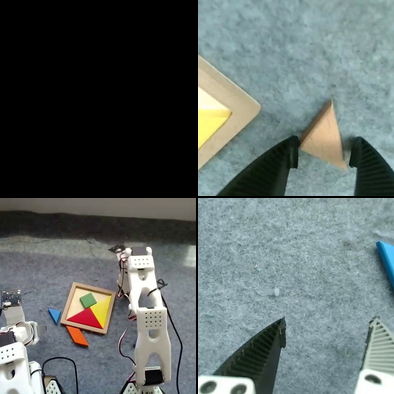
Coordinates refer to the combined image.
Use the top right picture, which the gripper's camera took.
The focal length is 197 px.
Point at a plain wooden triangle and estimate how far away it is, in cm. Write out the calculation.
Pixel: (325, 136)
Edges: (299, 143), (340, 134)
Span in pixels = sqrt((340 - 299)^2 + (143 - 134)^2) = 42 px
Actual span ≈ 2.4 cm
Depth = focal length * actual span / span in pixels = 197 * 2.4 / 42 = 11.3 cm
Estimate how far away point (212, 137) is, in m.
0.114
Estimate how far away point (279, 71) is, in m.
0.099
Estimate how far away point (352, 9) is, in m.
0.082
